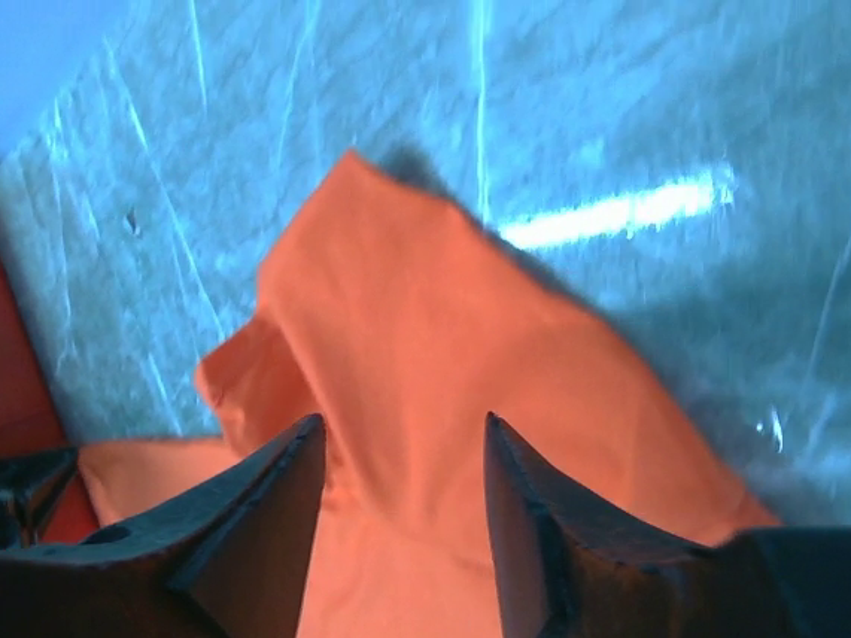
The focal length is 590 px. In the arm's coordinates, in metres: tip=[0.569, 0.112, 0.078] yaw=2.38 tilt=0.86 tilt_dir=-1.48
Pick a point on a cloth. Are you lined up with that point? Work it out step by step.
Cloth: pixel (397, 327)
Going straight down, the gripper lands at: (523, 366)
Offset right in the picture ≈ -0.054 m
Offset up in the picture ≈ 0.003 m
Picture right, in the arm's axes = (cos(yaw), sin(yaw)) = (cos(2.38), sin(2.38)) = (-0.724, 0.690)
Picture up, in the arm's axes = (-sin(yaw), cos(yaw)) = (-0.690, -0.724)
Move = offset right × picture right + offset up × picture up = -0.054 × (-0.724, 0.690) + 0.003 × (-0.690, -0.724) = (0.037, -0.039) m
New position = tip + move = (0.569, 0.112) + (0.037, -0.039) = (0.606, 0.073) m
Distance to move = √(0.037² + (-0.039)²) = 0.054 m
Lined up (within 0.02 m)? 0.054 ≥ 0.02, so no
